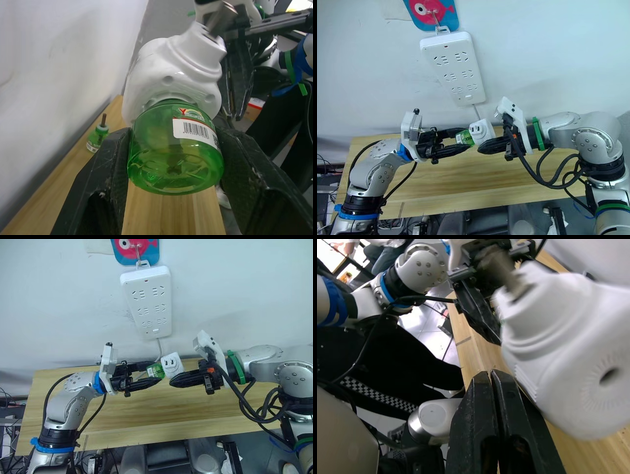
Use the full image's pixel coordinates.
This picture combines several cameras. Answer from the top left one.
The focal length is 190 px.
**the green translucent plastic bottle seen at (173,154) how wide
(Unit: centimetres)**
I'd say 3.8 centimeters.

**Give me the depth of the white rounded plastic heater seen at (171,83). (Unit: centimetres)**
Its depth is about 9.4 centimeters.

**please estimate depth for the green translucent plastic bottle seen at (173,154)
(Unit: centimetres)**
Approximately 7.5 centimeters.

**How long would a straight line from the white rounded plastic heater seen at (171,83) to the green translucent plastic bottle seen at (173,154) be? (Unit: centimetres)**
~3.7 centimeters

